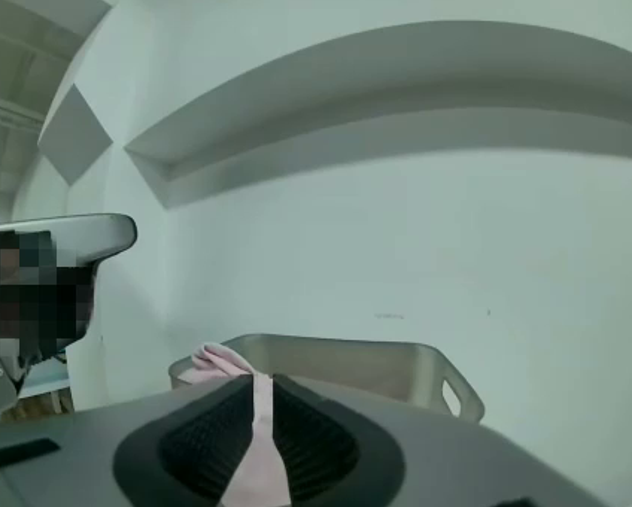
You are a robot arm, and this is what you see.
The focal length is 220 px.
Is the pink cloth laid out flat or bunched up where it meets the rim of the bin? Bunched up.
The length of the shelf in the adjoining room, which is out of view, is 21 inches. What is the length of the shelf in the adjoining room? The shelf in the adjoining room is 21 inches long.
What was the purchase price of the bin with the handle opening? The price of the bin cannot be determined from the photo.
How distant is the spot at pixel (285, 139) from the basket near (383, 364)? 494 millimetres
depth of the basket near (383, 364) 373 millimetres
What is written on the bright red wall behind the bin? The wall behind the bin is white rather than red, and no legible writing is visible on it.
